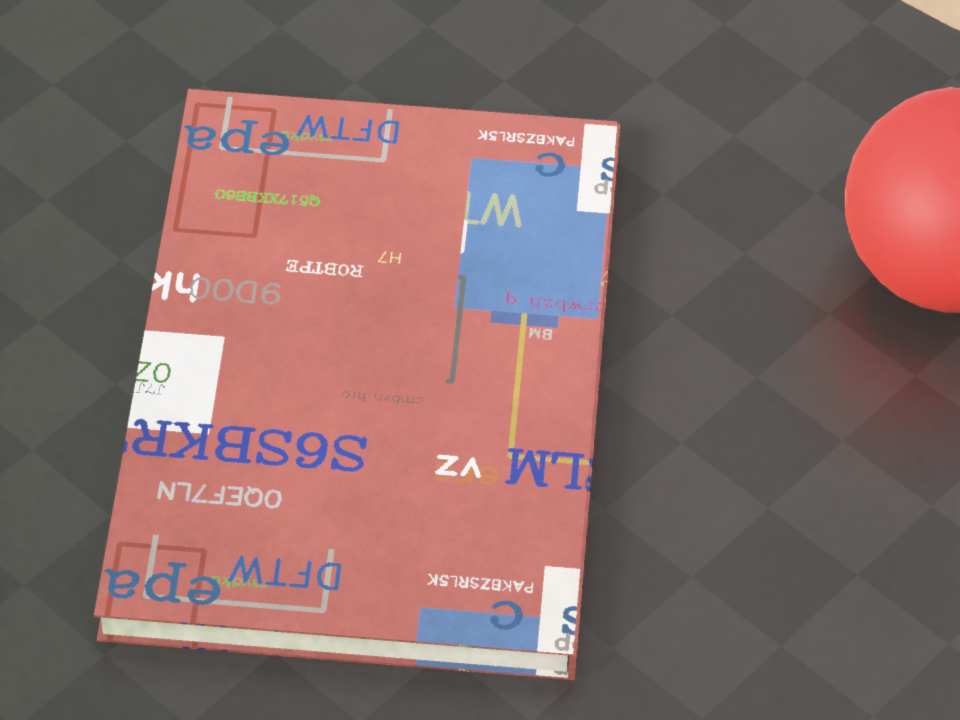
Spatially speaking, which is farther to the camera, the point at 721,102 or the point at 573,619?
the point at 721,102

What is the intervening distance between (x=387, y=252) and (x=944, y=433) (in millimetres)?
178

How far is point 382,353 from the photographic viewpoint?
3.611ft

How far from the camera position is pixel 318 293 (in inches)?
43.87

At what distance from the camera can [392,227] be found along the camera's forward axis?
1131 millimetres

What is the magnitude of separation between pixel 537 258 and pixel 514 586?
121 mm

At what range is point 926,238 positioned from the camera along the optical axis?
1088mm

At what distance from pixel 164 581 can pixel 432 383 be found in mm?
105

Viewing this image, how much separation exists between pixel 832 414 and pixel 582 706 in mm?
130

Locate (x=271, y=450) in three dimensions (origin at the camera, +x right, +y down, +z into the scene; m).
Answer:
(-0.061, 0.027, 1.078)

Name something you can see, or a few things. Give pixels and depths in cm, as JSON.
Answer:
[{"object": "book", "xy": [367, 388], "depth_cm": 109.3}]

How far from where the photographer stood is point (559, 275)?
3.675 feet

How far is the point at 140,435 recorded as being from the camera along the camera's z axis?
108.1 cm

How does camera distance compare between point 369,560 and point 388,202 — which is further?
point 388,202

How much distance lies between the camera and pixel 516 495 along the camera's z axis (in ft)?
3.510

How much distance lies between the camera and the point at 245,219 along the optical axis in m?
1.132

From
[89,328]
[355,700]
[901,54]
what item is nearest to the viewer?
[355,700]

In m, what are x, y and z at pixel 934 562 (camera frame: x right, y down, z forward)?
(0.133, 0.059, 1.074)
